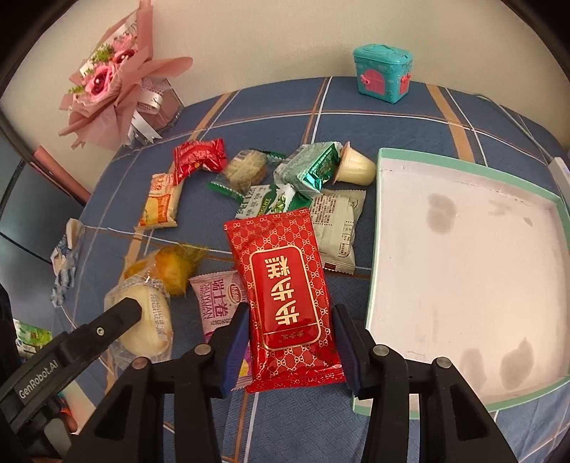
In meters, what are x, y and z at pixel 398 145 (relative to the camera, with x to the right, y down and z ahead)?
(0.131, -0.126, 0.216)

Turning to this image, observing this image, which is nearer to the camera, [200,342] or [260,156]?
[200,342]

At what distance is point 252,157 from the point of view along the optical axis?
0.242 metres

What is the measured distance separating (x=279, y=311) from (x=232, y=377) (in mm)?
49

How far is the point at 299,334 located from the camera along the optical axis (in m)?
0.111

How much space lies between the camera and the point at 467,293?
142 millimetres

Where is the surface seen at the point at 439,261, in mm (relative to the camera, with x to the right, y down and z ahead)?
(133, 10, 160)

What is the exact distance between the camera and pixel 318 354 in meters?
0.108

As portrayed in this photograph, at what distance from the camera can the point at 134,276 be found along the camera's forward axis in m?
0.140

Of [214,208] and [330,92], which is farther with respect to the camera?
[330,92]

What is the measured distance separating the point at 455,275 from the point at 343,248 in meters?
0.108

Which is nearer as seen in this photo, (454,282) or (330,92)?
(454,282)

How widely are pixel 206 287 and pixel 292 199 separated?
0.105m

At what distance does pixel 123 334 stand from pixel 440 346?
0.247m

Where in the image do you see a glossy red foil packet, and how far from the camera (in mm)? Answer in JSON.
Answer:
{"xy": [285, 292], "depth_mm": 120}

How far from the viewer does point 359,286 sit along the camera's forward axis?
174 millimetres

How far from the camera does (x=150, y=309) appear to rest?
130 mm

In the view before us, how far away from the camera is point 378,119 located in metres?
0.242
